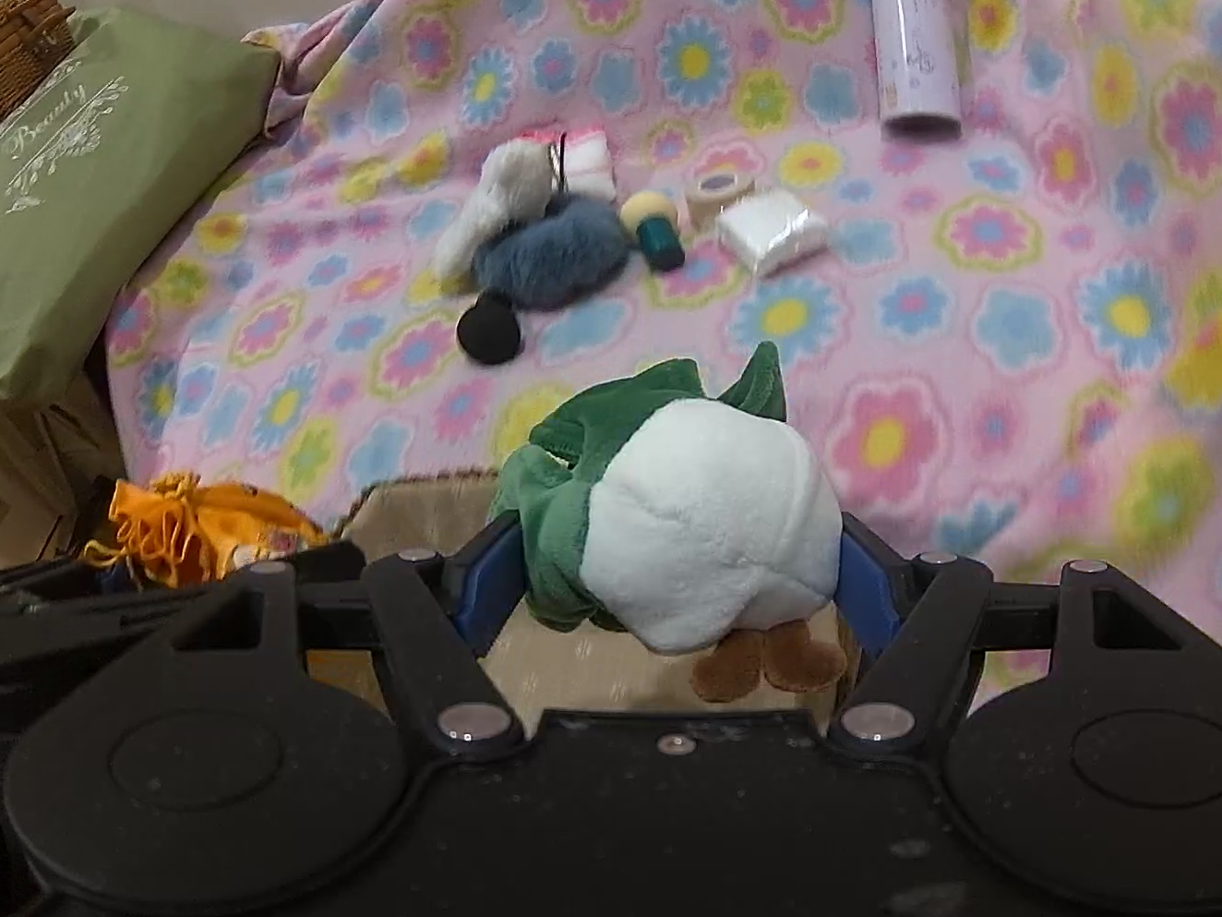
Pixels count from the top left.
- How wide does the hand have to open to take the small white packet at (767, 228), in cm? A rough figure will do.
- 5 cm
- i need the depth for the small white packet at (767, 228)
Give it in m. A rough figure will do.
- 0.40 m
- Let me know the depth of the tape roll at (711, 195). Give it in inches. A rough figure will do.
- 17 in
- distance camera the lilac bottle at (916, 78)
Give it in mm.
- 450 mm
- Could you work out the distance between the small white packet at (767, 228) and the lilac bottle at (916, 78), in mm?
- 183 mm
